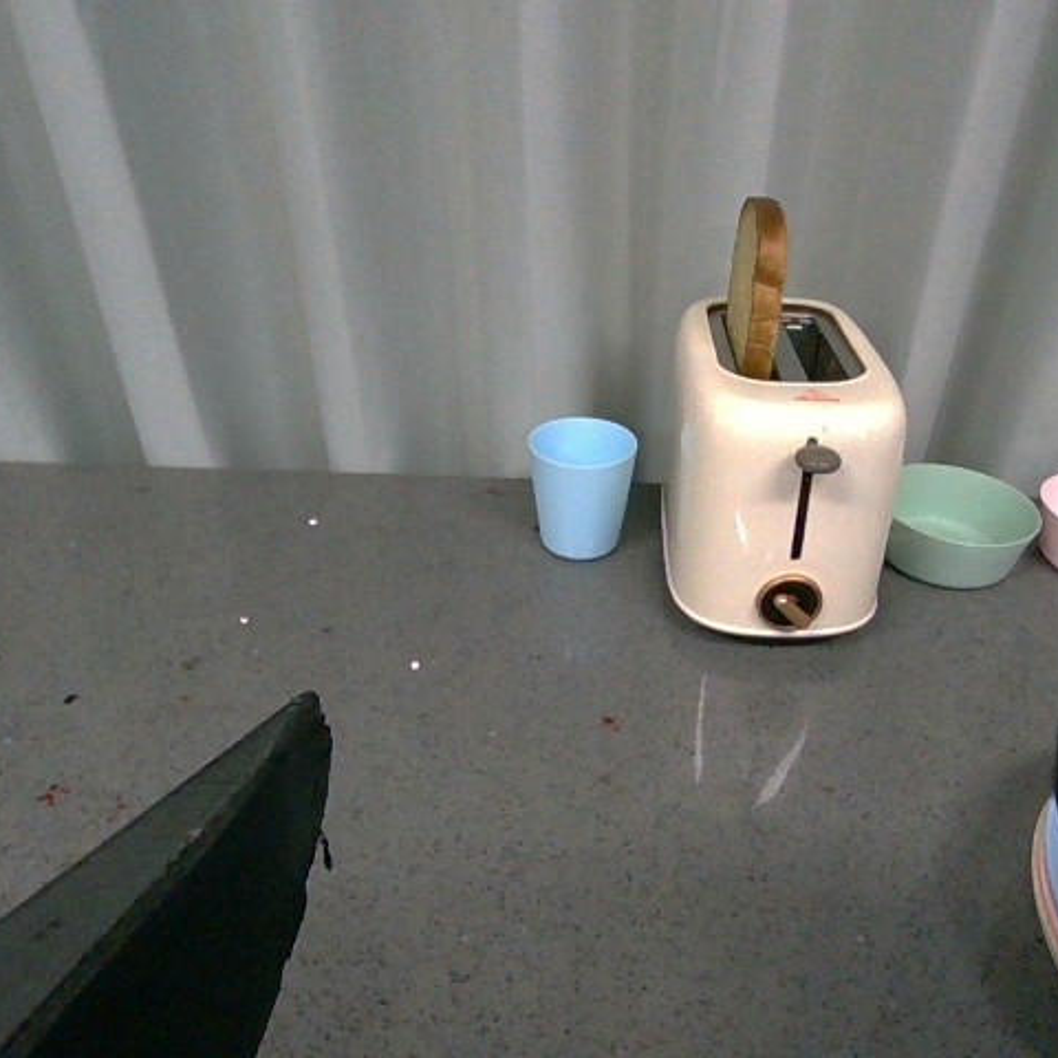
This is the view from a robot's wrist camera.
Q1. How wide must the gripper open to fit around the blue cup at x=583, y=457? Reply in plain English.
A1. Best guess: 6.4 cm.

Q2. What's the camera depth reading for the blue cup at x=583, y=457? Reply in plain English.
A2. 65.2 cm, roughly.

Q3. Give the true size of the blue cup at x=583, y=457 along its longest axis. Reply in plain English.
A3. Best guess, 10.3 cm.

